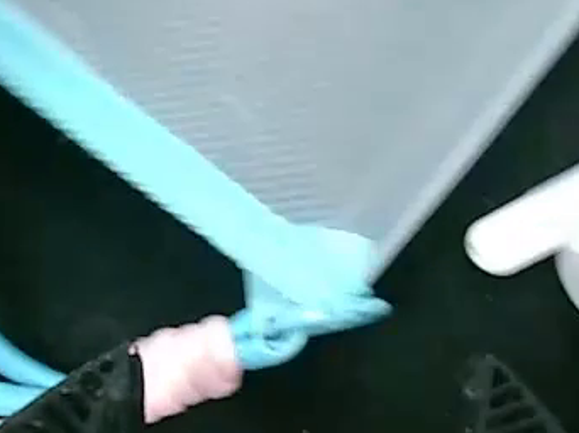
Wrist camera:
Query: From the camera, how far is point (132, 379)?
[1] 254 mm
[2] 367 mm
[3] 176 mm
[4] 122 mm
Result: 4
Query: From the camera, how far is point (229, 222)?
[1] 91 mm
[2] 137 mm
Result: 2
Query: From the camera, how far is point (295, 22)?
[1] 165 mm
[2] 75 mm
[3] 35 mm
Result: 1
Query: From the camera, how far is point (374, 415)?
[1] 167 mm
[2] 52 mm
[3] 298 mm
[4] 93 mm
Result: 1
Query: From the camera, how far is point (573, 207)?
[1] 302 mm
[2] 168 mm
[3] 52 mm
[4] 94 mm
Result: 2
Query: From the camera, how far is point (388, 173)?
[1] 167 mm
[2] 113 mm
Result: 1
